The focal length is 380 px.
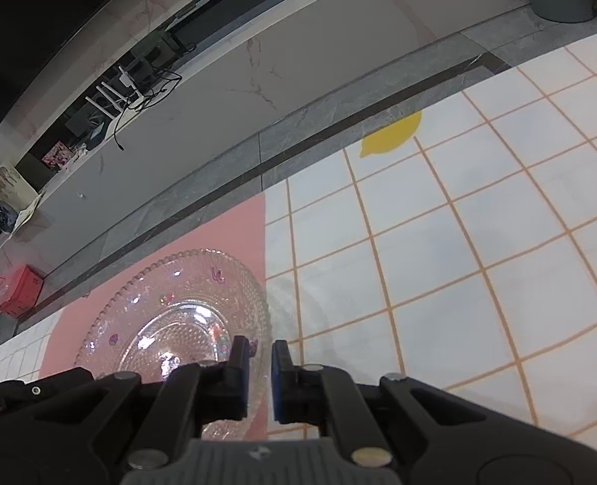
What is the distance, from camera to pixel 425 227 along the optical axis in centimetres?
19.8

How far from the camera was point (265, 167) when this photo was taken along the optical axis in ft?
3.725

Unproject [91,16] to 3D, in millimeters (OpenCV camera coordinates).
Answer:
(-703, -814, 1027)

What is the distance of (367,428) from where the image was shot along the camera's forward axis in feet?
0.219

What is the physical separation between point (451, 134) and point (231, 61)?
3.455 feet

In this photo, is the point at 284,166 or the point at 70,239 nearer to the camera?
the point at 284,166

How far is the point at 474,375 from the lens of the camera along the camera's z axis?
140 mm

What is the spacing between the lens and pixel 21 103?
128.4 cm

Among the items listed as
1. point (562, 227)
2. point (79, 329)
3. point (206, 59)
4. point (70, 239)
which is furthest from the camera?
point (70, 239)

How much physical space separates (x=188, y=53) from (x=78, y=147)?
2.159 ft

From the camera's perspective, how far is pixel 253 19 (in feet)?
3.892

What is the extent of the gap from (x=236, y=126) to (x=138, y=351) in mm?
1178

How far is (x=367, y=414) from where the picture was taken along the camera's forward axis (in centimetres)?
7.3

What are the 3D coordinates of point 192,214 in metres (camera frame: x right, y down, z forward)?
(-0.342, -0.093, 1.208)

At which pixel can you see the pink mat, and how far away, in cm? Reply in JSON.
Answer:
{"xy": [226, 231], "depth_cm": 28.8}

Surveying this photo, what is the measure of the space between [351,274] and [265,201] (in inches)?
4.30

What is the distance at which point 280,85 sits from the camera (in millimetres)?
1175

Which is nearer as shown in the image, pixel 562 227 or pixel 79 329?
pixel 562 227
